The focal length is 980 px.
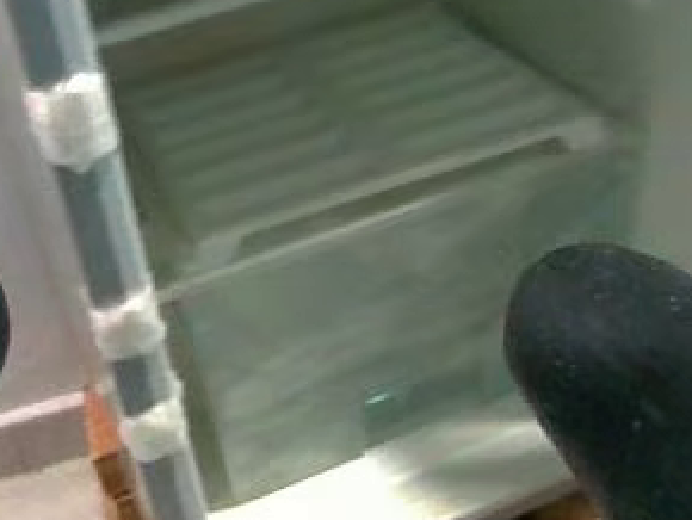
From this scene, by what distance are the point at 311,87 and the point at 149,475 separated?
0.341 m

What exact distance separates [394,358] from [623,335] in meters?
0.657

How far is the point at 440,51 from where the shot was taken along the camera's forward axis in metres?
0.795

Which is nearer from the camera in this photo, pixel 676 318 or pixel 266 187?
pixel 676 318

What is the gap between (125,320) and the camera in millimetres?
492

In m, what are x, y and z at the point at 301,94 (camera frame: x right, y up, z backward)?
(-0.036, 0.129, -0.757)

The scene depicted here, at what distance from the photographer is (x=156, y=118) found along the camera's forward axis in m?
0.740

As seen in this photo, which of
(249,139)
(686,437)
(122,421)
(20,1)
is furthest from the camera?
(249,139)

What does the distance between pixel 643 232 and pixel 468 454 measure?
21.3 centimetres

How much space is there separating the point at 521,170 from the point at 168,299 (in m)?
0.257

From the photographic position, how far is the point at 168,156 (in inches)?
27.39

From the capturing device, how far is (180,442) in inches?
22.10

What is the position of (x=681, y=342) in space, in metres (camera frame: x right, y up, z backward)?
(0.026, -0.006, -0.081)

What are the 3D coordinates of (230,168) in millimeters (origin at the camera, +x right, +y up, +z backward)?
(-83, 65, -680)

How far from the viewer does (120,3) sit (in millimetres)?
525

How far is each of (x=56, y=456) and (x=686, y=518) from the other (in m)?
1.073

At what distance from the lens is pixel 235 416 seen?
27.21 inches

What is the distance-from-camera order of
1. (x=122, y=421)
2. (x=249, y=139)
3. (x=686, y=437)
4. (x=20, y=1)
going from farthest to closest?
(x=249, y=139)
(x=122, y=421)
(x=20, y=1)
(x=686, y=437)

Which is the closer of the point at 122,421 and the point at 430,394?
the point at 122,421

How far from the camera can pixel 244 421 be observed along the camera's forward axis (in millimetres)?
699

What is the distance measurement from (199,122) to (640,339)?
669 millimetres

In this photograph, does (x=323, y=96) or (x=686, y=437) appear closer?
(x=686, y=437)

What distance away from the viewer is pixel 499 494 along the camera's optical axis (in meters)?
0.758
